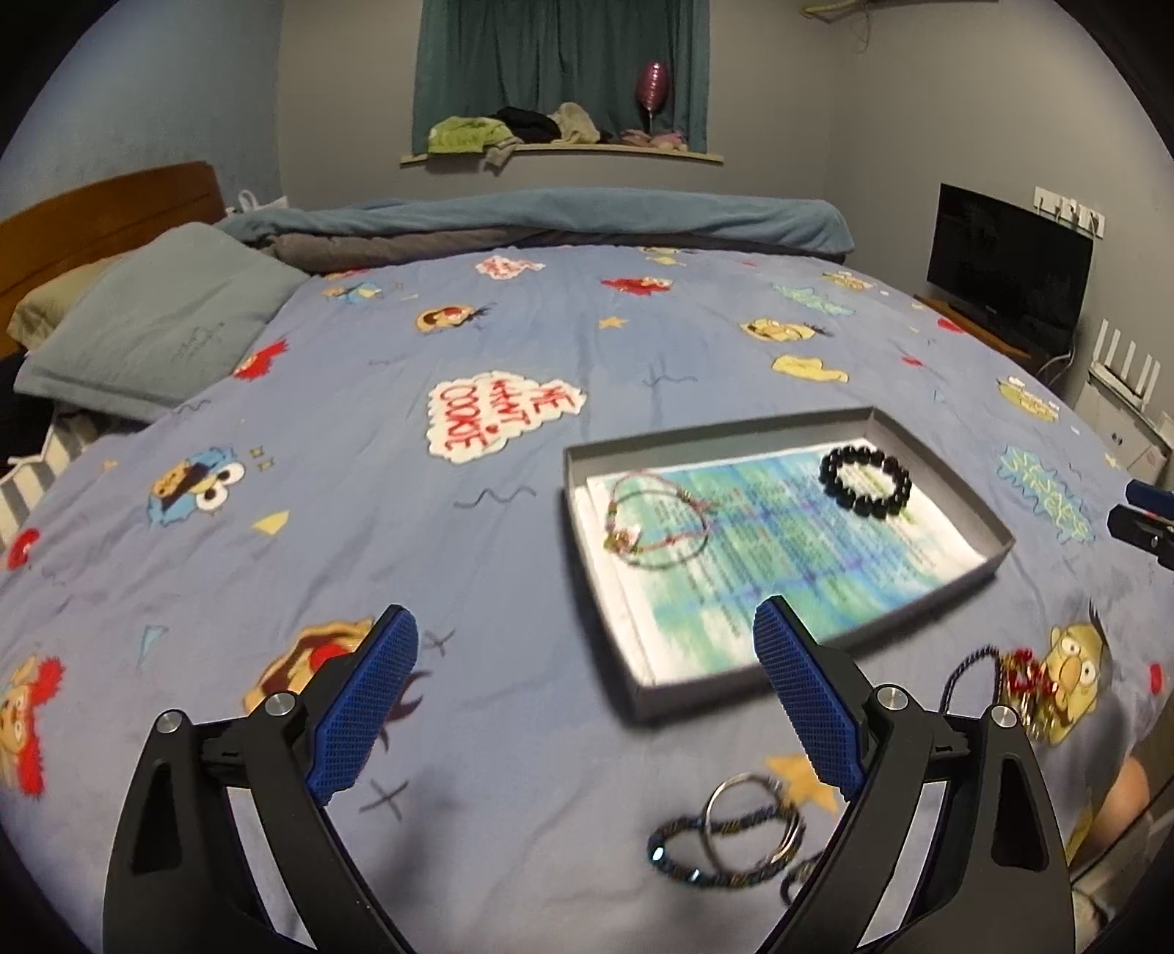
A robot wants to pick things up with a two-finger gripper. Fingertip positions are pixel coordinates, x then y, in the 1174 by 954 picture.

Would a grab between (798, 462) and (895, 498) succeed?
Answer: No

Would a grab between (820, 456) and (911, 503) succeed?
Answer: Yes

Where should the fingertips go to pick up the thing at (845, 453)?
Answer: [[819, 457], [912, 502]]

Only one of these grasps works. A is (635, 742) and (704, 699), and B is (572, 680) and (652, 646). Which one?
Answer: B

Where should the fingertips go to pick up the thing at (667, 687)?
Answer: [[570, 629], [618, 601]]

